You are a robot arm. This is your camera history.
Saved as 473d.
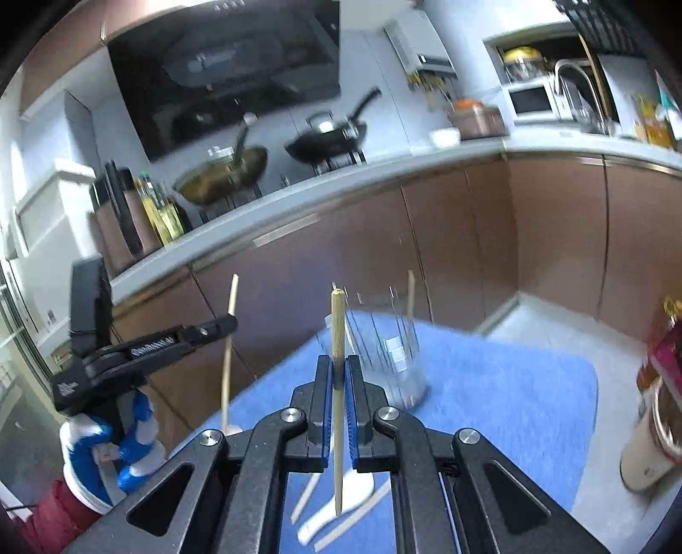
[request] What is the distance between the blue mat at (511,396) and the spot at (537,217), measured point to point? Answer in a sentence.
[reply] The real-world distance between the blue mat at (511,396) and the spot at (537,217) is approximately 0.889 m.
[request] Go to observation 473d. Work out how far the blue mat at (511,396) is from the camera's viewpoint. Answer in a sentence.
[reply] The estimated depth of the blue mat at (511,396) from the camera is 0.311 m.
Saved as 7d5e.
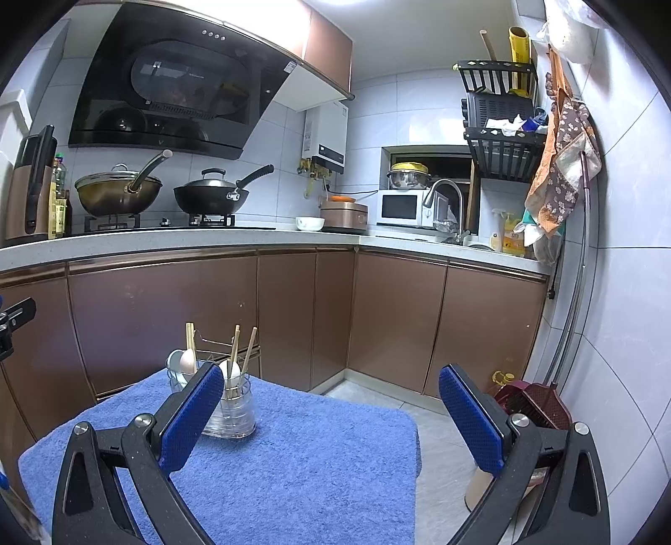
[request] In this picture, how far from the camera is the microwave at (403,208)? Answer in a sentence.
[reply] The microwave at (403,208) appears at a camera distance of 1.604 m.
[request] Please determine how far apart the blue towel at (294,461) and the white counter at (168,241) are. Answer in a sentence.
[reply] The actual distance between the blue towel at (294,461) and the white counter at (168,241) is close to 0.548 m.
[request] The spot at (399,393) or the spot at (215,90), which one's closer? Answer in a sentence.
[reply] In the depth comparison of the spot at (215,90) and the spot at (399,393), the closer one is the spot at (215,90).
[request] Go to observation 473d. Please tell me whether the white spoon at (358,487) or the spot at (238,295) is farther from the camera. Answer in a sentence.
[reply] Comparing the white spoon at (358,487) with the spot at (238,295), the object at greater depth is the spot at (238,295).
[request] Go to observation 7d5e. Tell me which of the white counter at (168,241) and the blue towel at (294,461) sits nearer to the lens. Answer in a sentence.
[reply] Measured from the camera, the closer of the white counter at (168,241) and the blue towel at (294,461) is the blue towel.
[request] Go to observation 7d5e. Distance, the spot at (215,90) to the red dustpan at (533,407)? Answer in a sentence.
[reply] Between the spot at (215,90) and the red dustpan at (533,407), the distance is 1.604 m.
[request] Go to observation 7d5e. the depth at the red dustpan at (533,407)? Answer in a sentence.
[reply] The red dustpan at (533,407) lies at roughly 0.558 m from the camera.
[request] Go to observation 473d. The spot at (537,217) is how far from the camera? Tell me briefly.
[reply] The camera depth at the spot at (537,217) is 0.810 m.
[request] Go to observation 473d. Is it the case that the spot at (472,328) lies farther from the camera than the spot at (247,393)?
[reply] yes
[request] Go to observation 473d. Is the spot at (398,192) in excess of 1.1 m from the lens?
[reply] no
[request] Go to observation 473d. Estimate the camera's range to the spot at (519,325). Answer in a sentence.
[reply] In camera coordinates, the spot at (519,325) has a depth of 1.007 m.
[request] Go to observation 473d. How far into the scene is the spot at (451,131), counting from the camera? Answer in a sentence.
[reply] In camera coordinates, the spot at (451,131) has a depth of 1.077 m.
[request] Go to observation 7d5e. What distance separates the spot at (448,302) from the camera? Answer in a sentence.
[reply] The spot at (448,302) lies at roughly 1.035 m from the camera.
